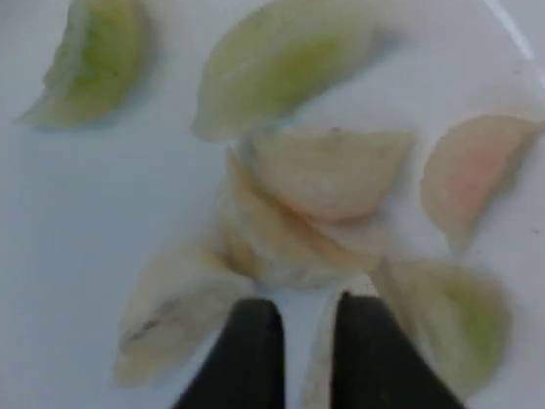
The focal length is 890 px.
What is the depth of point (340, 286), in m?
0.286
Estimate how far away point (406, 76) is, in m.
0.280
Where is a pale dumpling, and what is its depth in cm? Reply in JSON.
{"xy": [325, 171], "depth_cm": 28.7}
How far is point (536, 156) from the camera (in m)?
0.278
